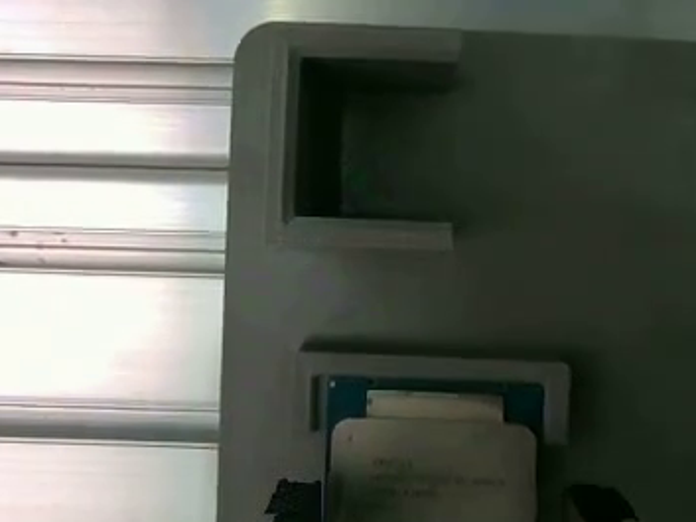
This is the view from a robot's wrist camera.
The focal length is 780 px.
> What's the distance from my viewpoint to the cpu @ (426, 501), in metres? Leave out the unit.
0.162
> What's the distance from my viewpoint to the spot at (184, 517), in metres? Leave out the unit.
0.187
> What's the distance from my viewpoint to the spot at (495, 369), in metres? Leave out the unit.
0.163
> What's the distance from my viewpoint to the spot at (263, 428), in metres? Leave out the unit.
0.177
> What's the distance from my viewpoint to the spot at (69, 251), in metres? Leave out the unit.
0.185
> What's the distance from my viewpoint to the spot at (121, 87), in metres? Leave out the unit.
0.181
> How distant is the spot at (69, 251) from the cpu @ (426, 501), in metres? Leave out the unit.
0.098
